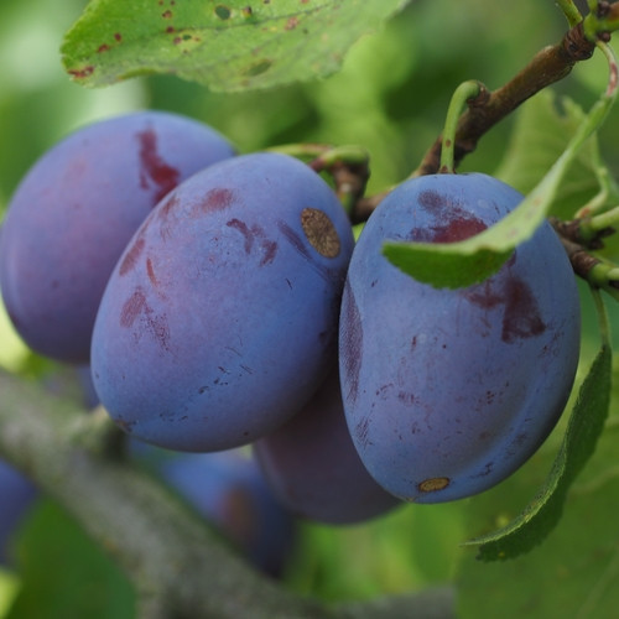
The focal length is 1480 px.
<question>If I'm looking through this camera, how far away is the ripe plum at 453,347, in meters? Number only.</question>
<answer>0.201</answer>
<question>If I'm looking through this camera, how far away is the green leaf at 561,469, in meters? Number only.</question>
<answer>0.208</answer>
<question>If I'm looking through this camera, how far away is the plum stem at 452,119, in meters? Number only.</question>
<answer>0.220</answer>
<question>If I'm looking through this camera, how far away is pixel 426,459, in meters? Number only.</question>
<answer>0.207</answer>
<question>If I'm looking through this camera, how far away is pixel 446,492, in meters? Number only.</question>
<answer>0.214</answer>
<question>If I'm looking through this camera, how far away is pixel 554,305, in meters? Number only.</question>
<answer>0.207</answer>
